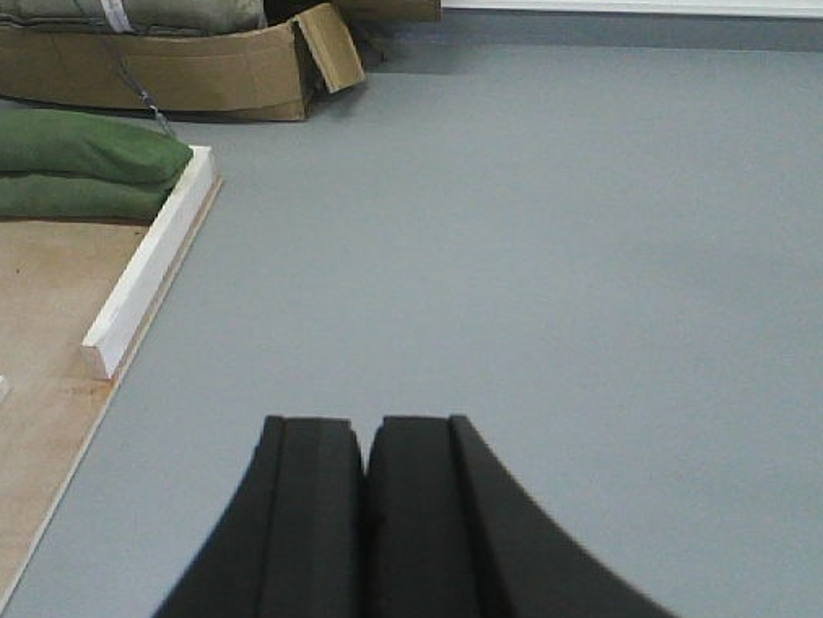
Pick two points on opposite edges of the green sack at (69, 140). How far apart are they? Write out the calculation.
Actual span: about 12.8 cm
Edge pixels: (67, 172), (72, 112)
Apparent span = sqrt((72 - 67)^2 + (172 - 112)^2) = 60 px
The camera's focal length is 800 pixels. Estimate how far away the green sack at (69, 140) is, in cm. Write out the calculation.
Depth = focal length * actual span / apparent span = 800 * 12.8 / 60 = 170.7 cm
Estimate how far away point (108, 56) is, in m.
2.03
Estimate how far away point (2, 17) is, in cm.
196.5
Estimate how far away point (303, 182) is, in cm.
187.7
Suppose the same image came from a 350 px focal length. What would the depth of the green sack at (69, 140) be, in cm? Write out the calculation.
Depth = focal length * actual span / apparent span = 350 * 12.8 / 60 = 74.7 cm
